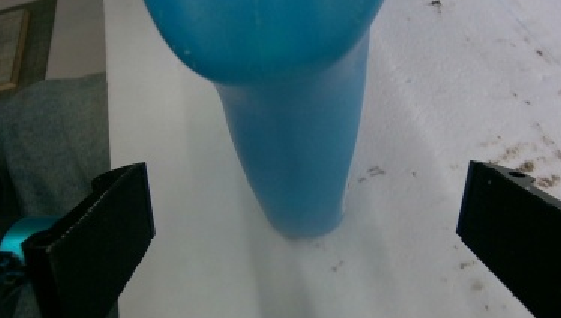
Q1. distance from camera to the spot at pixel (18, 2)?
A1. Approximately 136.6 cm.

Q2. depth from camera for the spot at pixel (281, 222)
A2. Approximately 16.3 cm.

Q3. For the spot at pixel (143, 219) and the spot at pixel (501, 102), whose distance to the camera is larger?
A3. The spot at pixel (501, 102).

Q4. Estimate how far from the lens the spot at pixel (503, 20) is.
A4. Approximately 22.9 cm.

Q5. Quick one: depth of the spot at pixel (483, 122)?
A5. Approximately 19.9 cm.

Q6. Estimate the distance that separates the spot at pixel (501, 102) and the spot at pixel (281, 222).
A6. Approximately 15.6 cm.

Q7. Please estimate how far the spot at pixel (143, 219) lies from the spot at pixel (510, 263).
A7. Approximately 9.5 cm.

